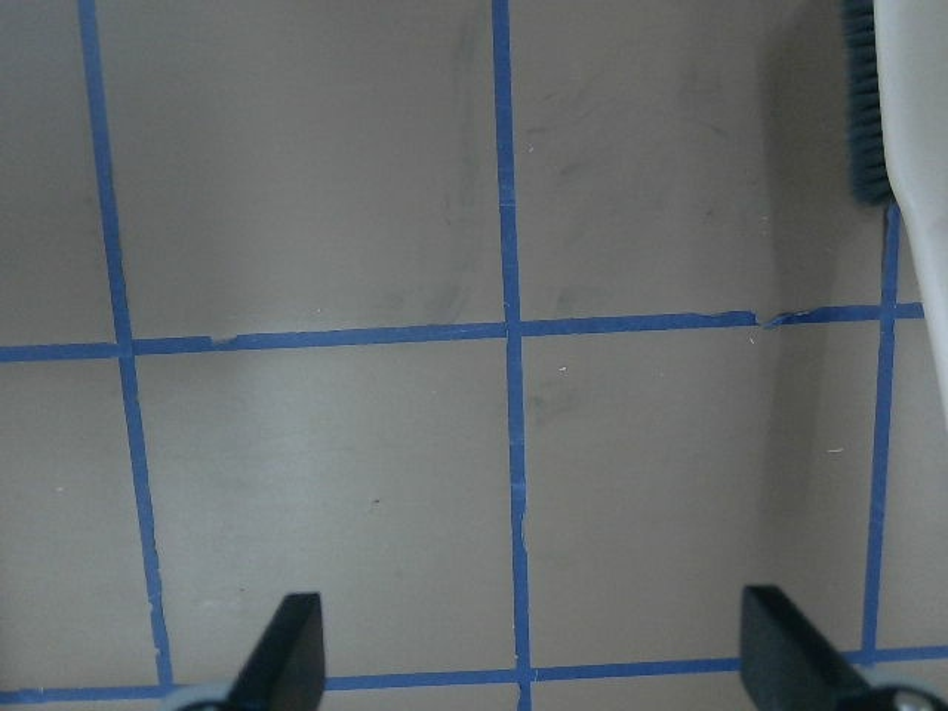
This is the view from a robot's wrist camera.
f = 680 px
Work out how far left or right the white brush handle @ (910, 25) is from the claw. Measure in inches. Right: 8.5 in
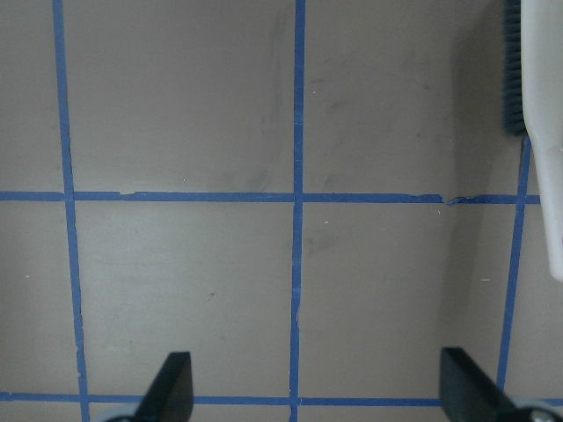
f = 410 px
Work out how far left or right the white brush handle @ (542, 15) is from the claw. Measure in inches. Right: 8.5 in
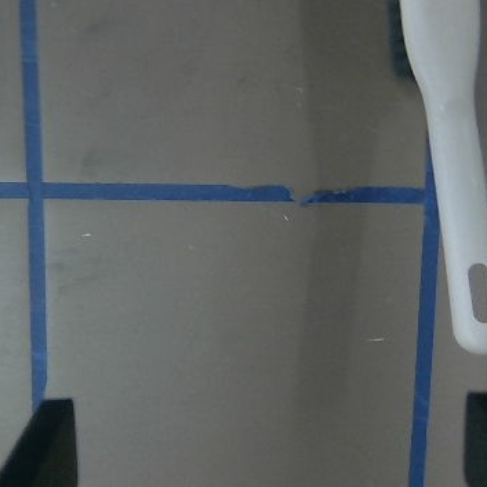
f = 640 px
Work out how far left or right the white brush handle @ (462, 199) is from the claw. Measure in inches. Right: 4.1 in
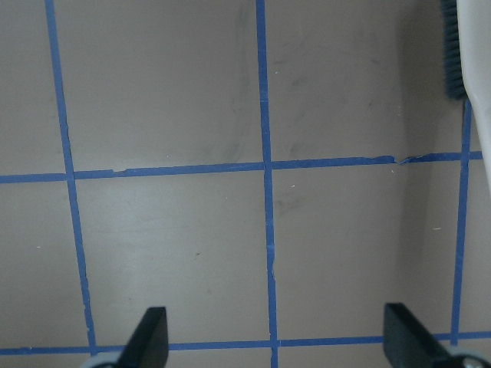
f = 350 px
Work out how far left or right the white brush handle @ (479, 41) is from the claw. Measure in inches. Right: 8.7 in
